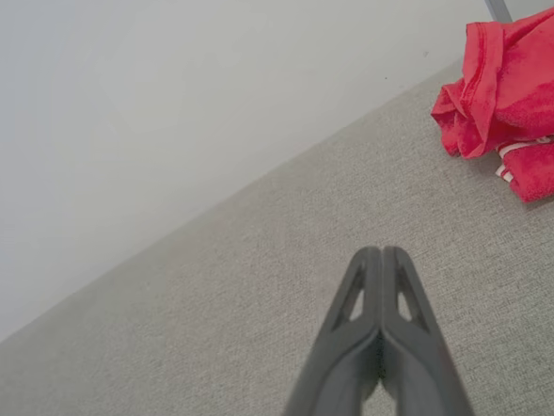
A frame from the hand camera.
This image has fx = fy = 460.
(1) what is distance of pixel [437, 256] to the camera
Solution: About 23.9 cm
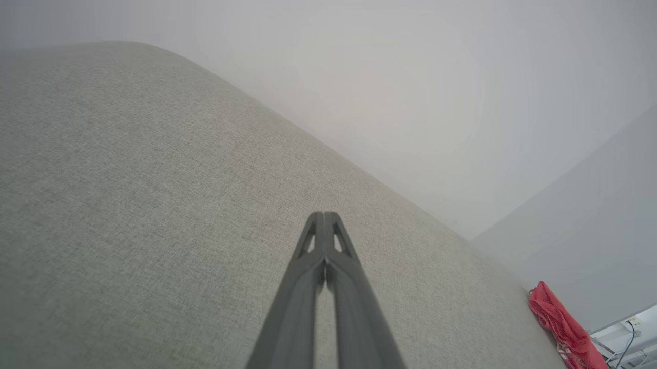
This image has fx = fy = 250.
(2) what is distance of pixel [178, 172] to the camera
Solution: About 22.2 cm
